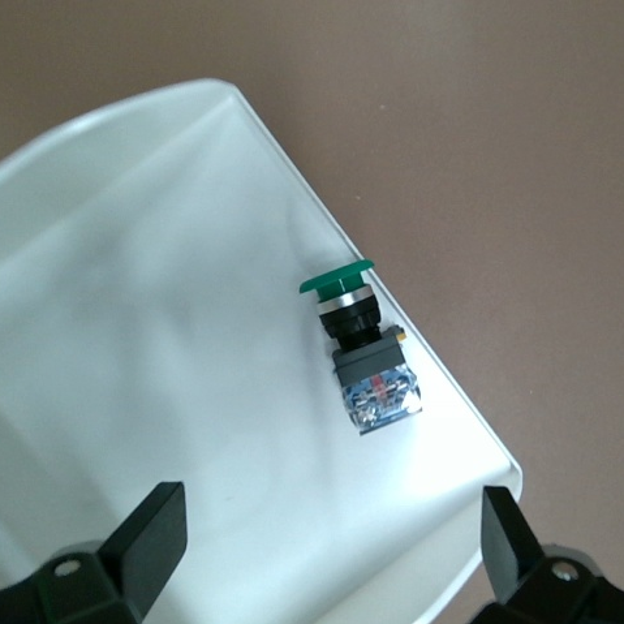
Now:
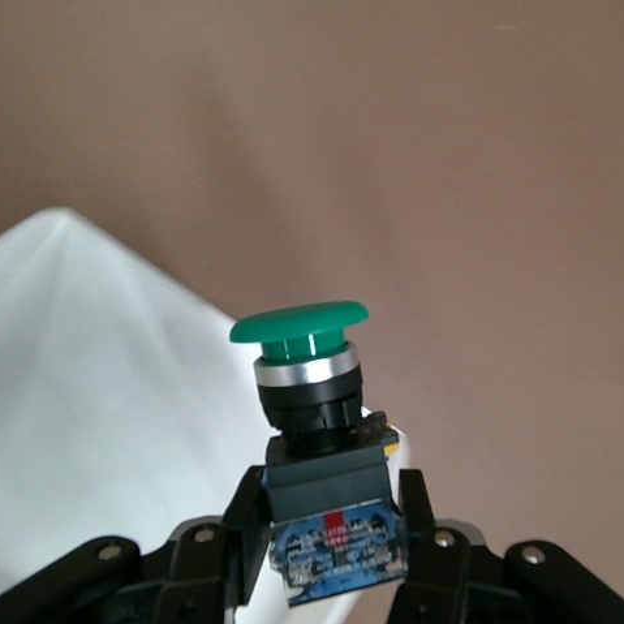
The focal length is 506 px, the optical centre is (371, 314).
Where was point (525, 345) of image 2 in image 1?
out of view
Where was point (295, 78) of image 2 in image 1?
[531, 20]
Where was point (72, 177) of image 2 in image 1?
[257, 65]
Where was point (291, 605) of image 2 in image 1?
moved
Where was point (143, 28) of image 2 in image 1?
out of view
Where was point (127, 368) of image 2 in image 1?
[242, 281]
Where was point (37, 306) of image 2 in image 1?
[177, 184]
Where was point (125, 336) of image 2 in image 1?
[253, 247]
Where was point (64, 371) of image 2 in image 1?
[180, 262]
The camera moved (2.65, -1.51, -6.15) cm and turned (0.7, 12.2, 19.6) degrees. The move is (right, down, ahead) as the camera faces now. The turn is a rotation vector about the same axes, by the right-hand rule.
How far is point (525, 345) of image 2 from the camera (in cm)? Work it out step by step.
Match in image 1: out of view, so can't triangulate
Depth by eye ≈ 44.8 cm
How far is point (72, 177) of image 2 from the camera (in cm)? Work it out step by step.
Match in image 1: (257, 65)
Lens distortion: small
With the camera's turn undone = (257, 65) rotated by (-0.7, -12.2, -19.6) degrees = (53, 126)
Disparity in y = 126 - 177 = -51 px
Pixels from centre = 126 - 314 = -188 px
Depth = (focal length * move down - pixels from centre * move ahead) / disparity = (506 * (-1.51) - (-188) * (-6.15)) / (-51) = (-764.06 - 1156.2) / (-51) = -1920.26 / (-51) = 37.7 cm
